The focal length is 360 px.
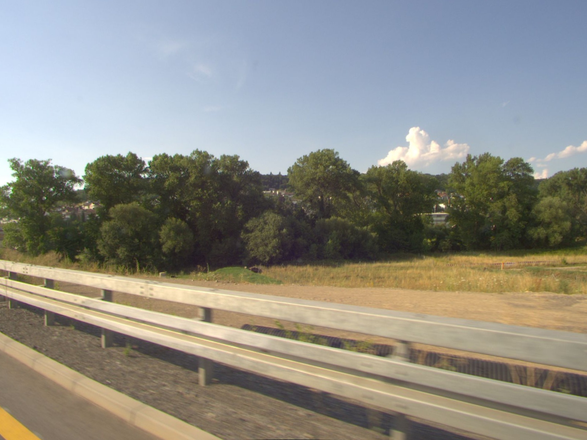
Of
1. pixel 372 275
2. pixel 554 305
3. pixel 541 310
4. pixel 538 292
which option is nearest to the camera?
pixel 541 310

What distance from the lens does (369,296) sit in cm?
1287

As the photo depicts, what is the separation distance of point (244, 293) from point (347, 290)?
4.07 metres

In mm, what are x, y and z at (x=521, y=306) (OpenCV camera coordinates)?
(7225, 2641, 11485)

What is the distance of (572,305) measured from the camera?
11911mm

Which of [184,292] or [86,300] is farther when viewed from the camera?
[184,292]

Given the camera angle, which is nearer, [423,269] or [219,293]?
[219,293]

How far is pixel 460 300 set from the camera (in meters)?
12.3

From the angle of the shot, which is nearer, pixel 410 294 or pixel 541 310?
pixel 541 310

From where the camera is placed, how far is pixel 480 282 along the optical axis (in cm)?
1686

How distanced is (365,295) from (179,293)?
266 inches

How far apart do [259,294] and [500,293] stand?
9.34 m

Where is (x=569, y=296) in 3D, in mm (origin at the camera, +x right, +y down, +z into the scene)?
(10492, 2789, 13829)

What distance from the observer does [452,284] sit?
16649 millimetres

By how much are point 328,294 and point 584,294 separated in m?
10.3

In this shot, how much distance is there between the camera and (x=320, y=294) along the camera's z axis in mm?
13015

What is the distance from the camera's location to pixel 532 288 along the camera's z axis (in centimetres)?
1517

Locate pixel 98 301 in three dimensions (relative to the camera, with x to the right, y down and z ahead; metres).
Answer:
(-6.25, 2.50, 11.38)

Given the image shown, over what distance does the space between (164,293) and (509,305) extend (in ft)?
38.6

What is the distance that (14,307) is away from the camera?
7.08m

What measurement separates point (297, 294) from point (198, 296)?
353cm

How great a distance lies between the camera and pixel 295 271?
7582 centimetres

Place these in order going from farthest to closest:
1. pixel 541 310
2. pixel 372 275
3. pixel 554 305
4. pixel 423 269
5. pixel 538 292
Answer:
pixel 423 269
pixel 372 275
pixel 538 292
pixel 554 305
pixel 541 310
